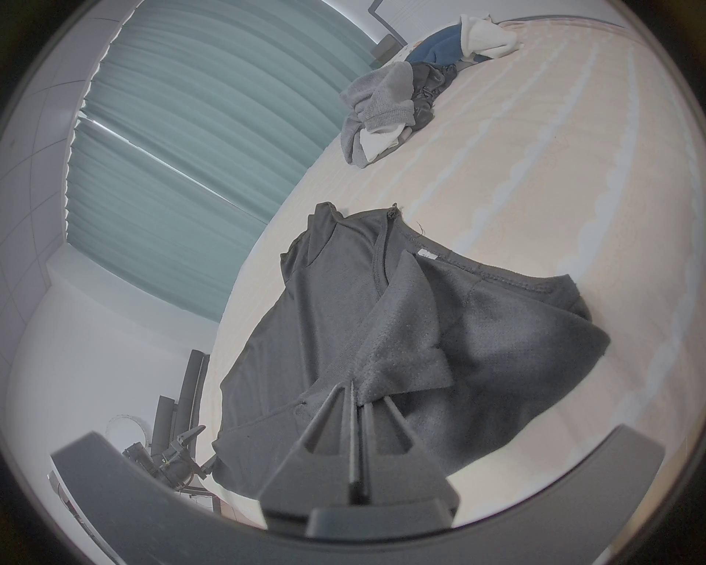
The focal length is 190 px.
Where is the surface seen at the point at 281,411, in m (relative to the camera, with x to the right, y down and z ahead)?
(-0.088, 0.159, 0.200)

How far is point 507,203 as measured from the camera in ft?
0.377

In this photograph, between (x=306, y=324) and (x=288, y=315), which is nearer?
(x=306, y=324)

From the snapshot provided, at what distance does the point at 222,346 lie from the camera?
2.263ft

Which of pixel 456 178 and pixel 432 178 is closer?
pixel 456 178

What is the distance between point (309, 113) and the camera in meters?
1.057

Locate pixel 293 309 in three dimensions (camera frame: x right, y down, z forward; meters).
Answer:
(-0.093, 0.042, 0.291)

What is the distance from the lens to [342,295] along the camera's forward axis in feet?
0.711

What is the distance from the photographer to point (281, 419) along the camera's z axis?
19.2cm

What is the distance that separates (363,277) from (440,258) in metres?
0.083

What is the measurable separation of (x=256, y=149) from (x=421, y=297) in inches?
63.45

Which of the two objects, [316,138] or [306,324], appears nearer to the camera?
[306,324]

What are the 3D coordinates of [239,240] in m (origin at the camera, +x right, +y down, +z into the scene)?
(-1.046, -0.383, 1.590)

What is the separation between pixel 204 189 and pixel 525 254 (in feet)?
6.158

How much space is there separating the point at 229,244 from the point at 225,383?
5.106 feet

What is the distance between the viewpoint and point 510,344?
0.256ft

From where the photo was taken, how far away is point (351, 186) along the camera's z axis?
0.355 metres

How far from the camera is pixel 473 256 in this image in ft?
0.410

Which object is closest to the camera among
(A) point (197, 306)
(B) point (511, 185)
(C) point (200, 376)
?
(B) point (511, 185)

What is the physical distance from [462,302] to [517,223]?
7.1 centimetres

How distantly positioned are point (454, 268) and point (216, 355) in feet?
3.187

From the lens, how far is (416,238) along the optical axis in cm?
17.1

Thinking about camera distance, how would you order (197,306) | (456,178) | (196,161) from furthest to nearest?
(197,306)
(196,161)
(456,178)
